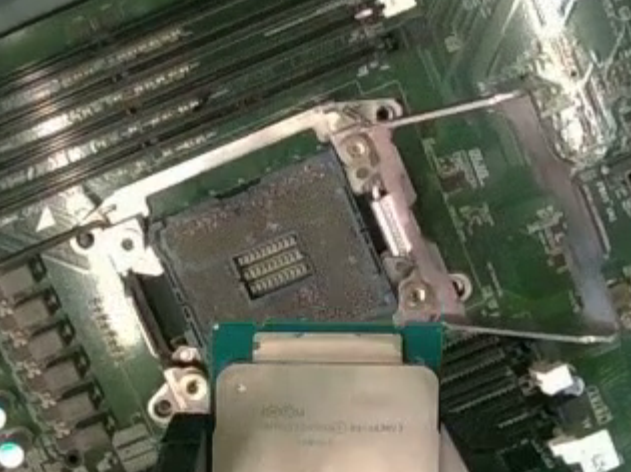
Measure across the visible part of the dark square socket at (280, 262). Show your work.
Real size ≈ 5.7 cm
Edge pixels: (185, 302), (365, 228)
Size in the image = √((365 − 185)² + (302 − 228)²) = 195 px
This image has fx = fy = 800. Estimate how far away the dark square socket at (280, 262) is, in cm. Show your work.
Depth = focal length × real size ÷ size in the image = 800 × 5.7 ÷ 195 = 23.4 cm
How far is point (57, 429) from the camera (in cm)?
23.9
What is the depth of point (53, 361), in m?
0.23
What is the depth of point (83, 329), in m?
0.24
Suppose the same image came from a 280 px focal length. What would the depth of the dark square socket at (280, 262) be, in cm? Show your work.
Depth = focal length × real size ÷ size in the image = 280 × 5.7 ÷ 195 = 8.2 cm
